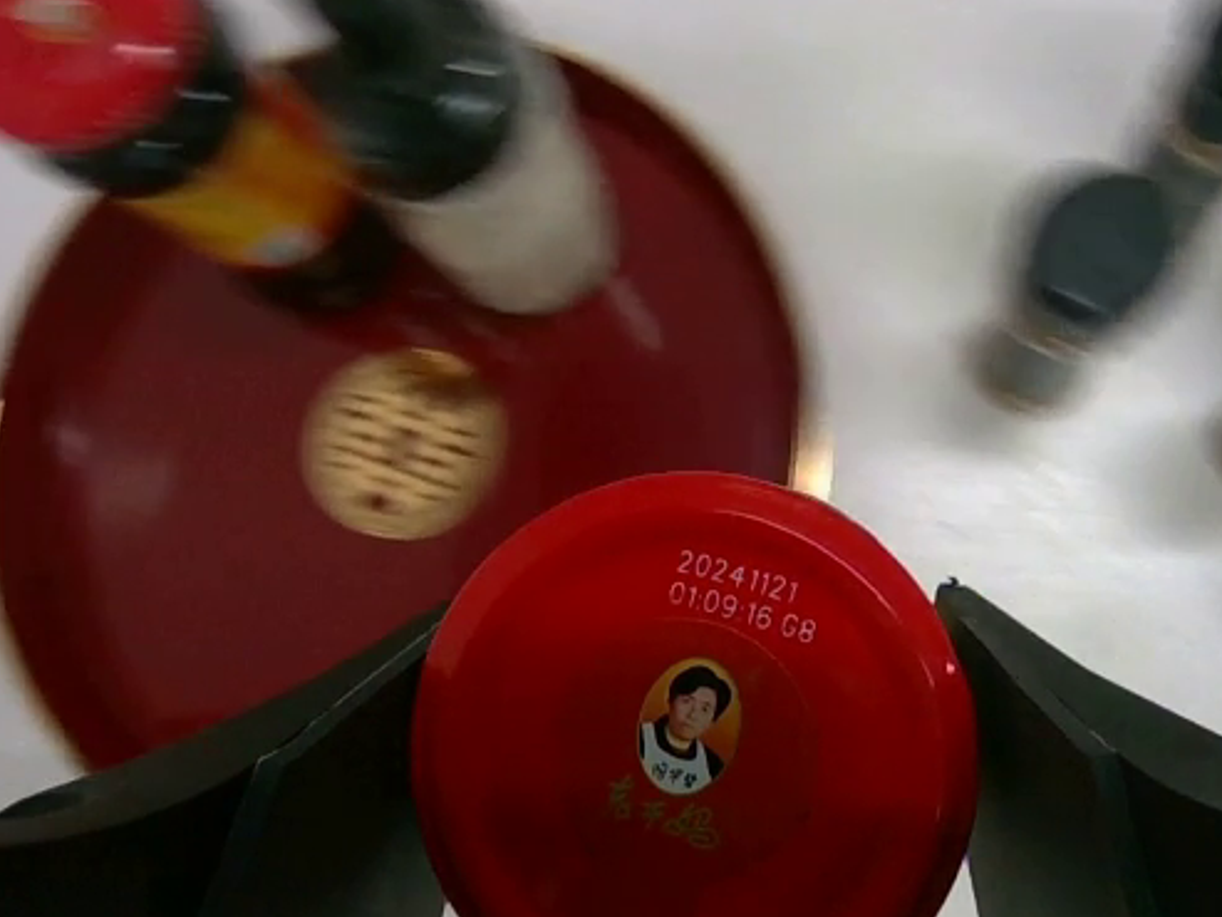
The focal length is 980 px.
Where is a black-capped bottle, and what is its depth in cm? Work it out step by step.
Position in the image: (1099, 251)
Edges: (1024, 264), (1128, 316)
Apparent size = sqrt((1128 - 1024)^2 + (316 - 264)^2) = 116 px
Real size ≈ 2.8 cm
Distance = focal length * real size / apparent size = 980 * 2.8 / 116 = 23.7 cm
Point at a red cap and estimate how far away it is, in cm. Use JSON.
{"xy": [75, 23], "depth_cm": 23.7}
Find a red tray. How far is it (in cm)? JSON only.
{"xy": [179, 578], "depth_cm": 35.5}
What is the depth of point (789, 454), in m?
0.33
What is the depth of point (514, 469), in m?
0.35
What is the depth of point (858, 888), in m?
0.10
